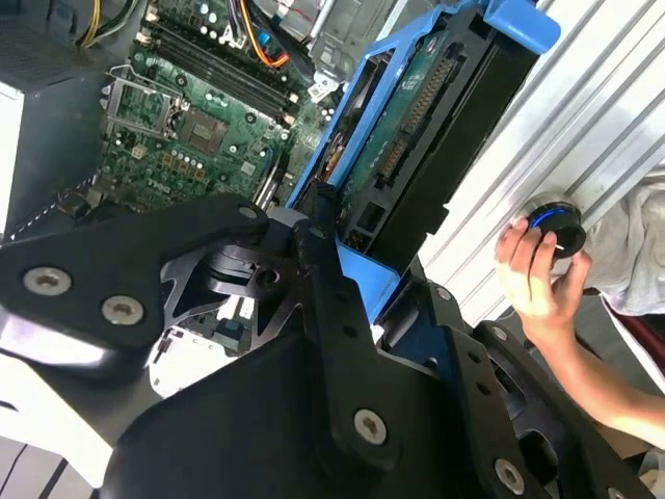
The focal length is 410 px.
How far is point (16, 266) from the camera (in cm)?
6.5
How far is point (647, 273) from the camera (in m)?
0.729
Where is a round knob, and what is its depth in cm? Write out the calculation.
Position in the image: (554, 224)
Endpoints: (537, 197), (579, 249)
Size in the image = sqrt((579 - 537)^2 + (249 - 197)^2) = 67 px
Real size: about 7.3 cm
Distance from the camera = focal length * real size / size in the image = 410 * 7.3 / 67 = 44.7 cm
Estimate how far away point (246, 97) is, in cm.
40.5
